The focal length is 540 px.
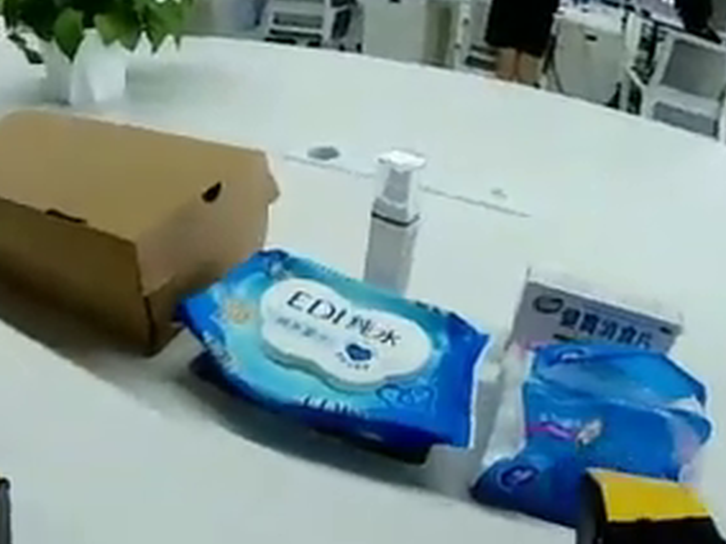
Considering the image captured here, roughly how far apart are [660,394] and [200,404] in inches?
10.66

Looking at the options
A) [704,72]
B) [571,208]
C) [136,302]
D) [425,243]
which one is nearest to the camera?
[136,302]

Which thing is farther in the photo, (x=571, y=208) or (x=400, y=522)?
(x=571, y=208)

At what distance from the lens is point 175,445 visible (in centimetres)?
28.3

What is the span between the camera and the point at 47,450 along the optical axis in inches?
10.27

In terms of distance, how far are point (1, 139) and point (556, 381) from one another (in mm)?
489

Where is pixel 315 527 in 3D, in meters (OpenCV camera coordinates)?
(-0.021, 0.131, 0.252)

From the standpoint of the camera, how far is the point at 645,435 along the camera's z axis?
0.249 meters

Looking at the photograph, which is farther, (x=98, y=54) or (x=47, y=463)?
(x=98, y=54)

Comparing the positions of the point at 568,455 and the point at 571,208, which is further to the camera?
the point at 571,208

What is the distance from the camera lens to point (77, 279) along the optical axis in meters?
0.326

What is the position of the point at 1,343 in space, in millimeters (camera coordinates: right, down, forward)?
(-258, 55, 323)

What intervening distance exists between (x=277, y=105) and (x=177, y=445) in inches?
24.71

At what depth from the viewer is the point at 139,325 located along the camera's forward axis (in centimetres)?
32.7

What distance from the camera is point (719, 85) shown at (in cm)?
204.8

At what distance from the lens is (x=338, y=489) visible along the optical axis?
273 mm

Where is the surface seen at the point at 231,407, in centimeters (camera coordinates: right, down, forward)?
(-7.8, 8.3, 31.3)

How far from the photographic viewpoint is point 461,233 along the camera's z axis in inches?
20.15

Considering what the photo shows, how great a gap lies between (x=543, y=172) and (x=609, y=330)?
37.4 centimetres

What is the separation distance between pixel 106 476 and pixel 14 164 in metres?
0.267

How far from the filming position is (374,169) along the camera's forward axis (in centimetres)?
61.9

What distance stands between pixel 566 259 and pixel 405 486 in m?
0.303

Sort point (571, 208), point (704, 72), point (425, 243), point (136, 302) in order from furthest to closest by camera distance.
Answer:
point (704, 72), point (571, 208), point (425, 243), point (136, 302)
